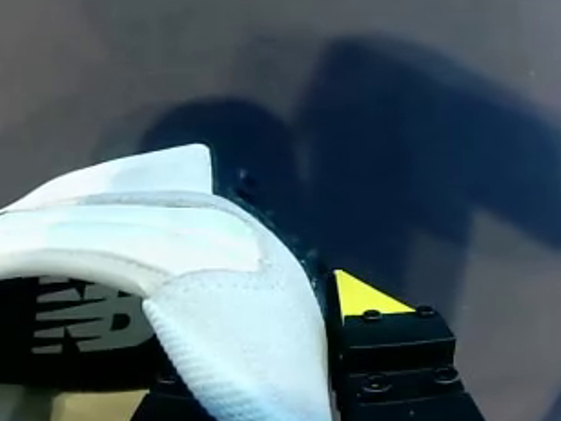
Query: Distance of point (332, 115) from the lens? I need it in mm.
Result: Along the camera's viewing axis, point (332, 115) is 179 mm out.
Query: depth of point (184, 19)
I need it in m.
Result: From the viewpoint of this photo, point (184, 19) is 0.157 m away.
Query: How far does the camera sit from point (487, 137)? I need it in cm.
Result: Seen from the camera, point (487, 137) lies at a depth of 20.5 cm.
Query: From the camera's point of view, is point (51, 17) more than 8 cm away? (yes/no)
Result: yes
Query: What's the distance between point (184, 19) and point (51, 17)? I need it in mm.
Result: The direct distance between point (184, 19) and point (51, 17) works out to 67 mm.
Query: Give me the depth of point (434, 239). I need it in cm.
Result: The depth of point (434, 239) is 20.0 cm.
